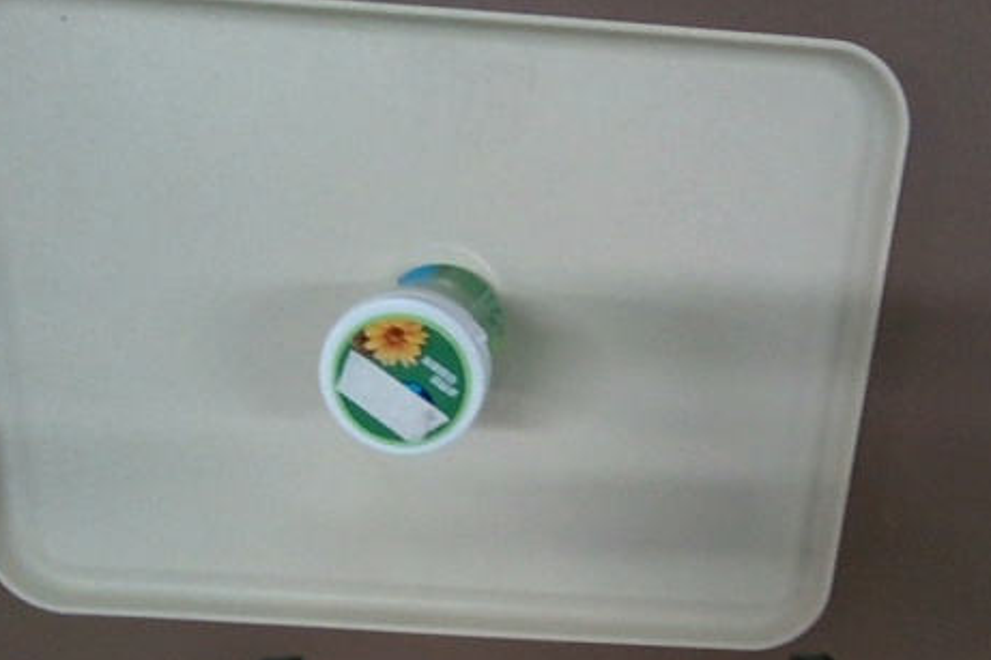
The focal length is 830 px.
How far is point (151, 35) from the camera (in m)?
0.32
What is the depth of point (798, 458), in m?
0.37
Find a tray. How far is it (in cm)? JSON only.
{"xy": [164, 142], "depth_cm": 32.8}
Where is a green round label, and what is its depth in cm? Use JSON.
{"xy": [407, 370], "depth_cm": 27.0}
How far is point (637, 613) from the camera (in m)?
0.40
